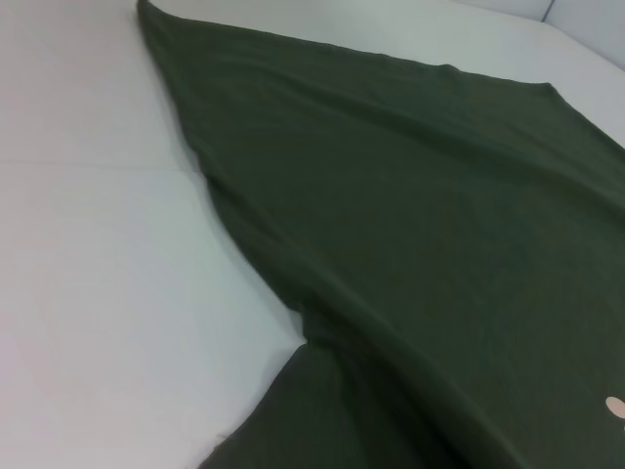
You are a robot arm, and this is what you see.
The image puts the spot at (x=615, y=300) at a depth of three hundred ninety-seven millimetres.
Between the spot at (x=256, y=309) and the spot at (x=618, y=137), the one lying at greater depth is the spot at (x=618, y=137).
Seen from the camera, the spot at (x=618, y=336) lies at a depth of three hundred sixty-five millimetres.
